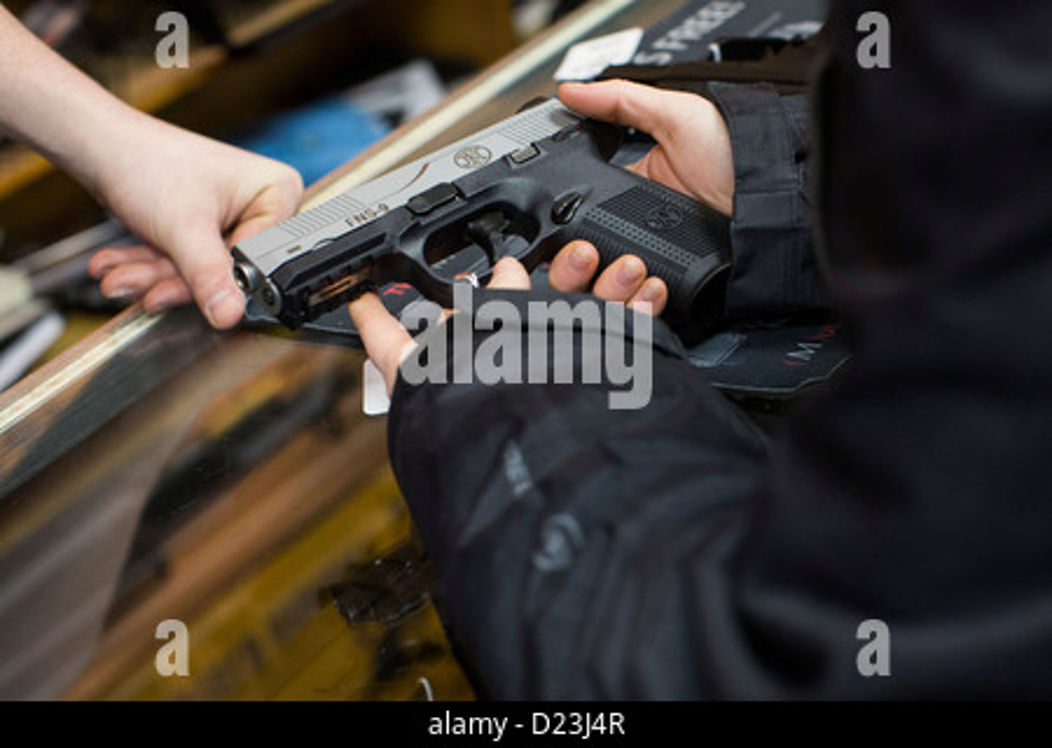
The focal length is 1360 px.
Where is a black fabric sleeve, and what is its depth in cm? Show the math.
Location: (770, 204)
Edges: (760, 85), (779, 314)
Span in pixels = √((779 - 760)² + (314 - 85)²) = 230 px
Actual span ≈ 11.5 cm
Distance = focal length · actual span / span in pixels = 1360 · 11.5 / 230 = 68.0 cm
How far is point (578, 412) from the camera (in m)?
0.537
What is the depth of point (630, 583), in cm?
49.8
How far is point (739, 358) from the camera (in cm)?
68.5
